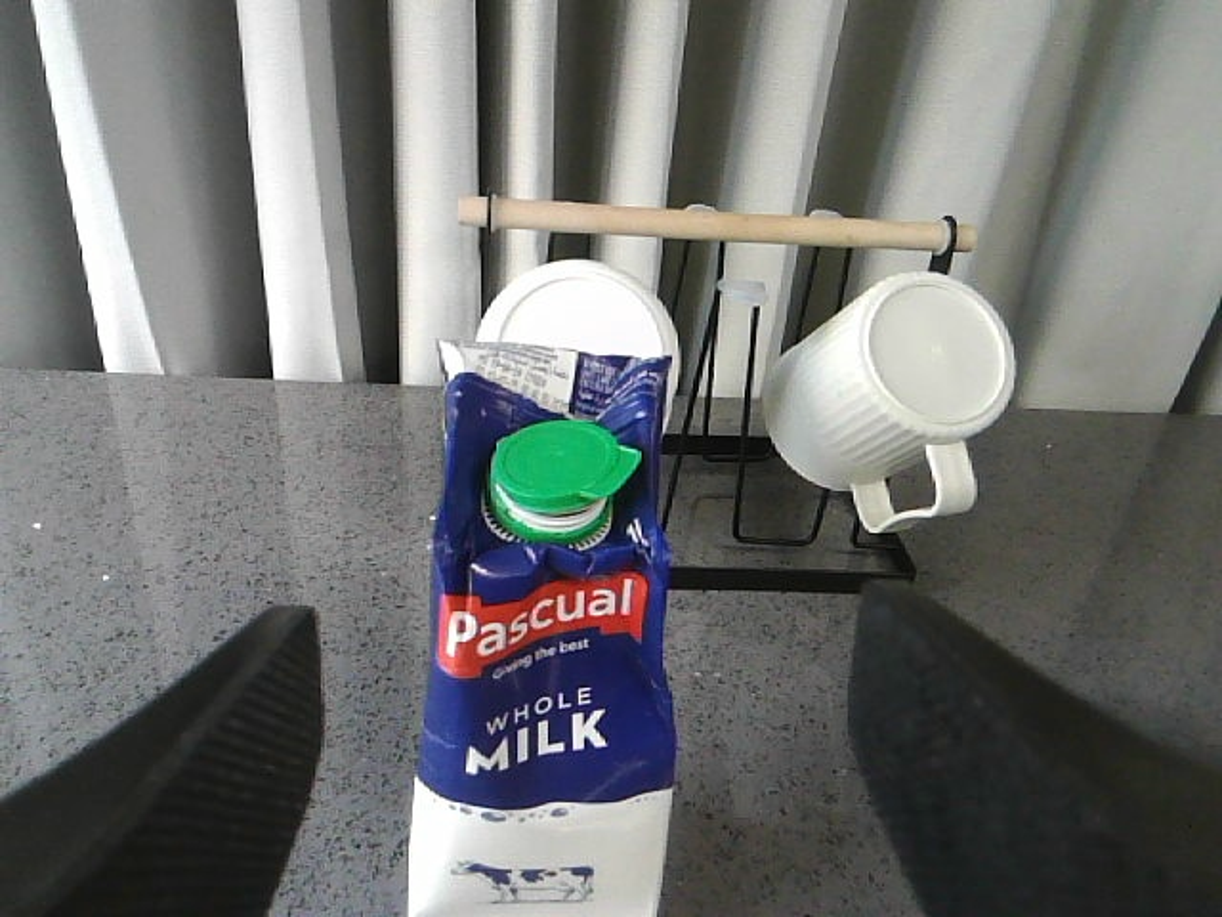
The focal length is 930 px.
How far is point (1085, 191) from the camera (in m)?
0.620
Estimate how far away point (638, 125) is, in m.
0.540
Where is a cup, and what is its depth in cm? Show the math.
Position in the image: (905, 373)
Endpoints: (811, 480), (1008, 331)
Size in pixels = sqrt((1008 - 811)**2 + (480 - 331)**2) = 247 px
Actual size ~ 11.3 cm
Depth = focal length * actual size / size in pixels = 930 * 11.3 / 247 = 42.5 cm
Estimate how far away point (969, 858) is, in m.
0.083
